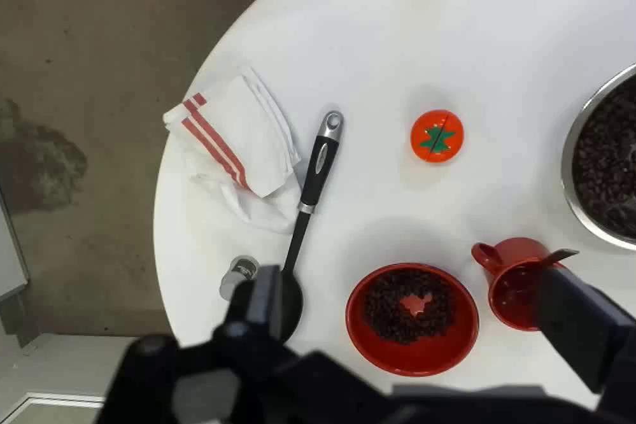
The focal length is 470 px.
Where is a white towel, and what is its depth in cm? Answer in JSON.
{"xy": [229, 128], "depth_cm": 57.4}
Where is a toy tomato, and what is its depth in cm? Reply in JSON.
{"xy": [438, 134], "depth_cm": 51.7}
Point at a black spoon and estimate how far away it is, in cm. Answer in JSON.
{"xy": [325, 147], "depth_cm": 56.8}
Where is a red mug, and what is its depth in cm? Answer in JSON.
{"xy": [509, 260], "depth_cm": 50.4}
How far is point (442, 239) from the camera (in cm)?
60.2
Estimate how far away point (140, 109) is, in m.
1.512
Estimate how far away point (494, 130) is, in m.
0.543
